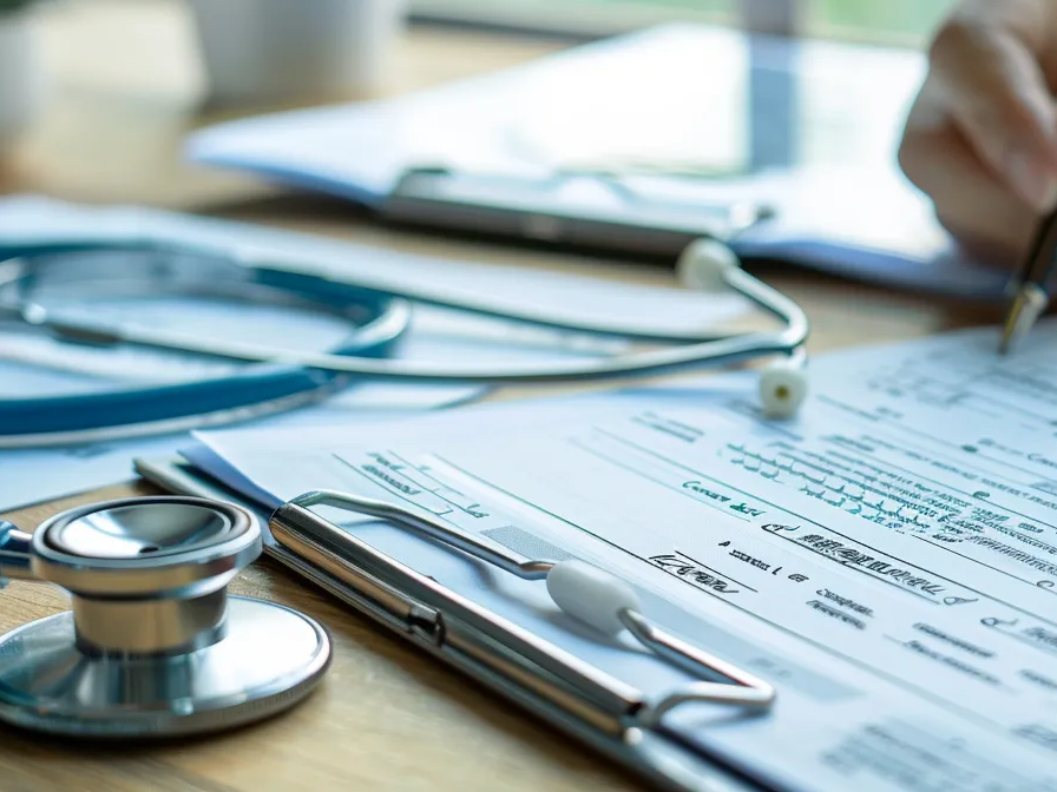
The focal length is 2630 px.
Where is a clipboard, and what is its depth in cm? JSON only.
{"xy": [638, 157], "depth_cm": 69.3}
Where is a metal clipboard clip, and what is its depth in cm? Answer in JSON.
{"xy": [560, 210], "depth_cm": 63.6}
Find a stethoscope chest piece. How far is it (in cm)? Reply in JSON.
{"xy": [149, 628], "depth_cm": 37.9}
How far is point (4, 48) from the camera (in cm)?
72.1
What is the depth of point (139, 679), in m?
0.380
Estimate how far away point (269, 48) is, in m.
0.845
